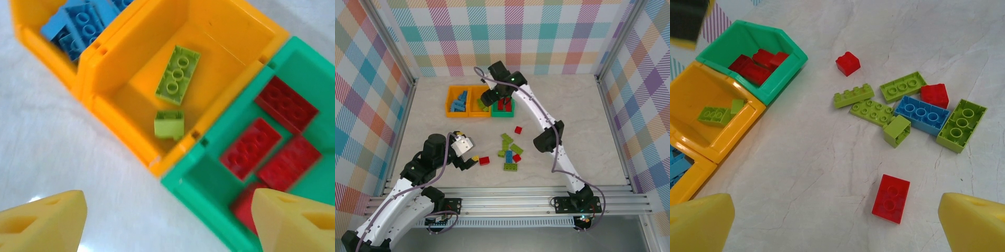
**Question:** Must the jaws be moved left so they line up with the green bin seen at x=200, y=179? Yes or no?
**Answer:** no

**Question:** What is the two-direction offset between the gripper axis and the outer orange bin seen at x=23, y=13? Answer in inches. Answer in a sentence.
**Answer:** Move 6.3 in left and 2.7 in up to align with the outer orange bin seen at x=23, y=13.

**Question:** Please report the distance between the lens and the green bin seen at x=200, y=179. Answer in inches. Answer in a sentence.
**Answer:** It's about 9.8 in away.

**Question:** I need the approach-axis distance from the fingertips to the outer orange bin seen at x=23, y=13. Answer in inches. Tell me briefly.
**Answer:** Around 7.9 in forward.

